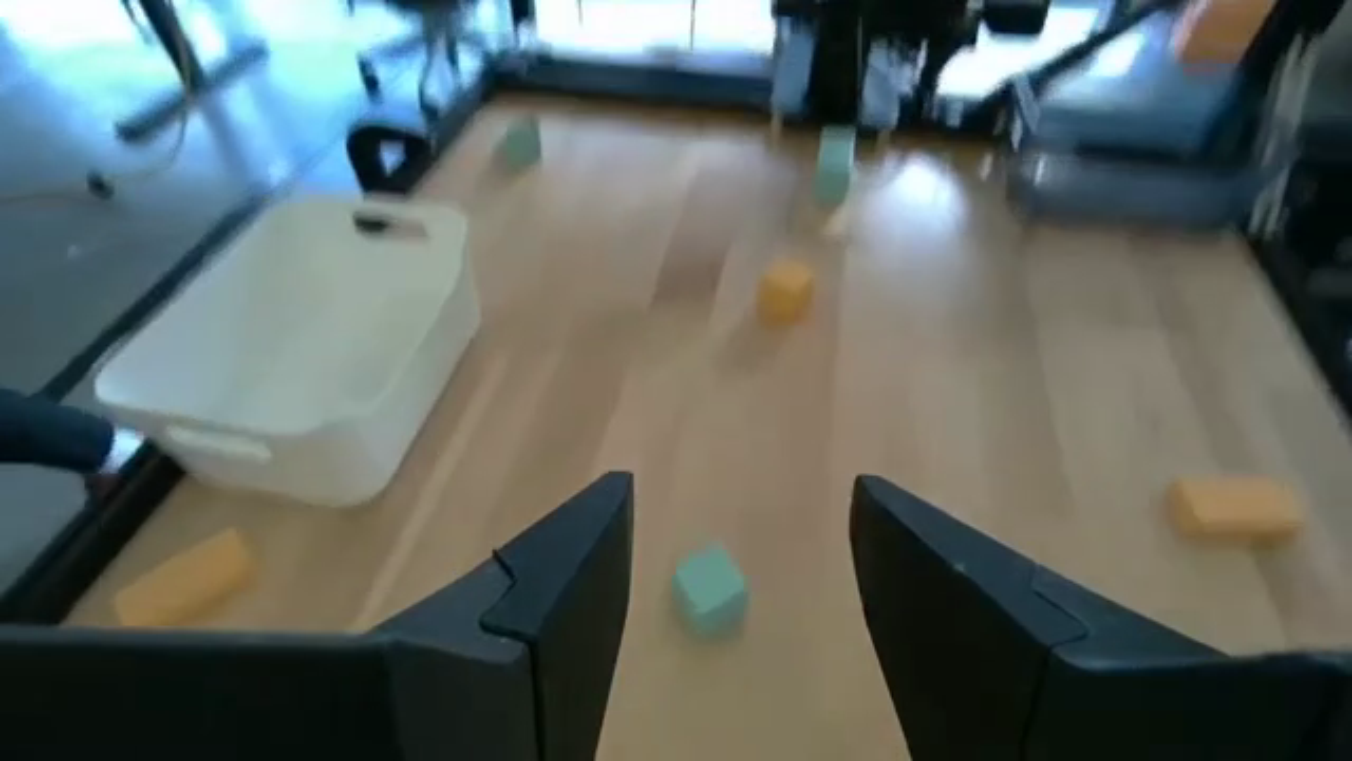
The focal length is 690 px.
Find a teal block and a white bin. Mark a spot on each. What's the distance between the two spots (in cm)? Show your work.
Teal block: pixel (518, 149), depth ≈ 65.7 cm
White bin: pixel (279, 379), depth ≈ 46.6 cm
Difference across the image ≈ 25.4 cm
Depth difference = 65.7 - 46.6 = 19.1 cm
Total distance = sqrt(difference across the image^2 + depth difference^2) = sqrt(25.4^2 + 19.1^2) = 31.8 cm
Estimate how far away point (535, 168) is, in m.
0.654
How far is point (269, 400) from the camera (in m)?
0.453
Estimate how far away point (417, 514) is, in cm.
39.8
